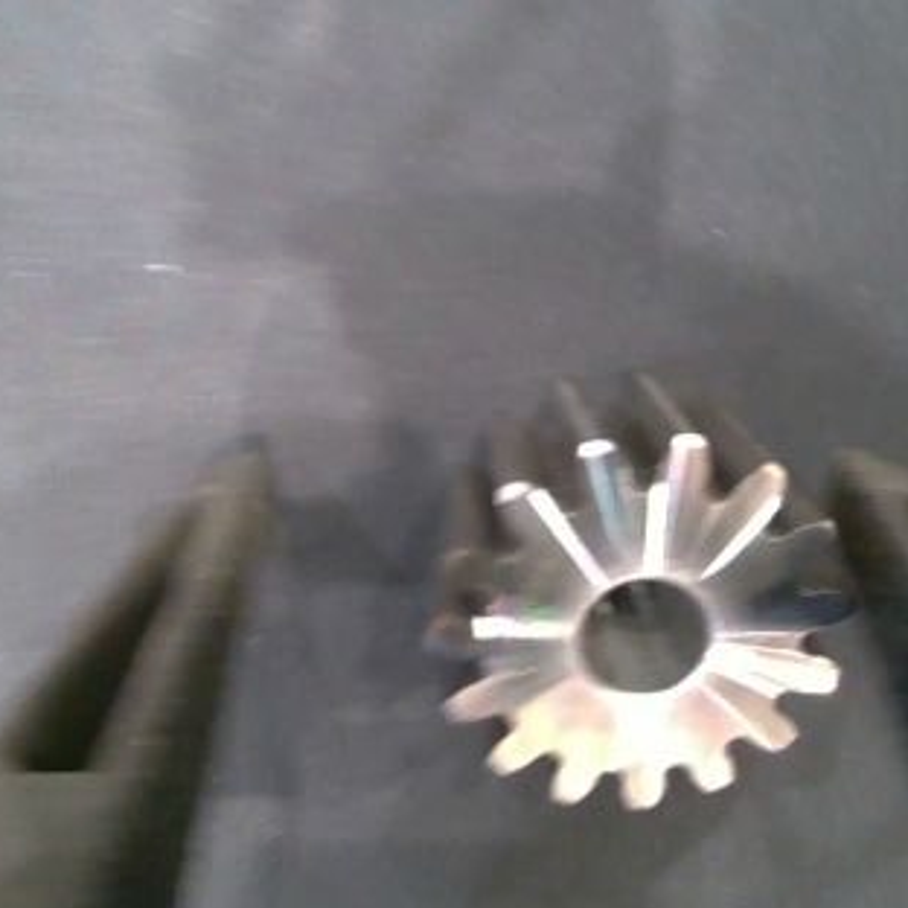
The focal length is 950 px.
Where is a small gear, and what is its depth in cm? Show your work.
Pixel: (635, 635)
Edge pixels: (495, 584), (835, 663)
Size in pixels = √((835 - 495)² + (663 - 584)²) = 349 px
Real size ≈ 4.2 cm
Distance = focal length · real size / size in pixels = 950 · 4.2 / 349 = 11.4 cm
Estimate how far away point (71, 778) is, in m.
0.07
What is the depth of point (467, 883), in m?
0.17
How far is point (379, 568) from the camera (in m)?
0.14
